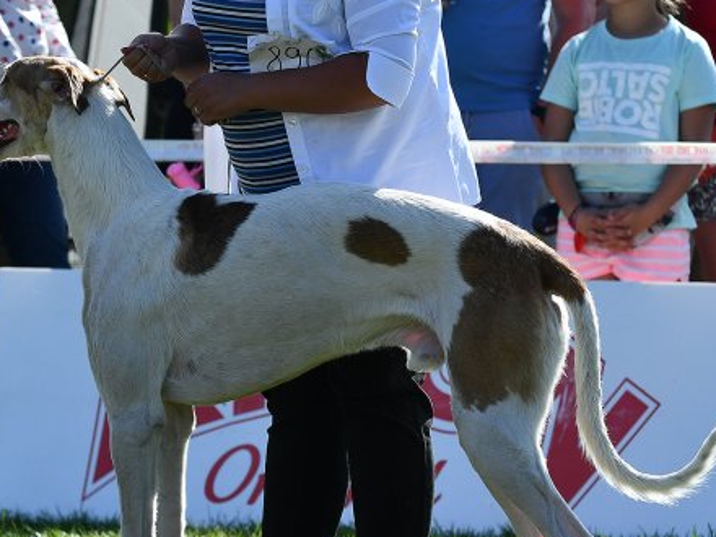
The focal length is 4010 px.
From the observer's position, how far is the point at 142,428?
837 centimetres

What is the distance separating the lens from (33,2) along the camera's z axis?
548 inches

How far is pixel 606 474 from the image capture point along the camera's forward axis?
27.0 ft

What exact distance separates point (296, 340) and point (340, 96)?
0.51 m

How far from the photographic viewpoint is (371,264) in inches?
316

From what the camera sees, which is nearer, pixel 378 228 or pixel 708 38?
pixel 378 228

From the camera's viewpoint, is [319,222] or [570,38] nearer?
[319,222]

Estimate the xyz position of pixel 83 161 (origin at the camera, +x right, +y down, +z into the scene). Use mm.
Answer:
(-596, -232, 8703)

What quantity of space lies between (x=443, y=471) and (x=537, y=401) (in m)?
3.97

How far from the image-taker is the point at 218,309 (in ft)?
27.0

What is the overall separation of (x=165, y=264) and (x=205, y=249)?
4.0 inches

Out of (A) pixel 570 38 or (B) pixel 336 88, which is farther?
(A) pixel 570 38

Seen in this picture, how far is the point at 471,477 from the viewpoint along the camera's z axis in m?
11.9

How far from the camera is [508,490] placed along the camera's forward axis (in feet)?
26.2

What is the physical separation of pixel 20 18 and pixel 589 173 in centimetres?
217

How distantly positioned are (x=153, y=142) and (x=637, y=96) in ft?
5.79

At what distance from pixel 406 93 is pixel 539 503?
0.88m

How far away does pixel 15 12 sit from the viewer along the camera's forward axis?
13710mm

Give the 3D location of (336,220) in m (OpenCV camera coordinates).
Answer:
(-0.04, -0.10, 8.07)

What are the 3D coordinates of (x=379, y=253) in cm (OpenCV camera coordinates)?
(4, -3, 801)

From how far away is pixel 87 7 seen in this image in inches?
820
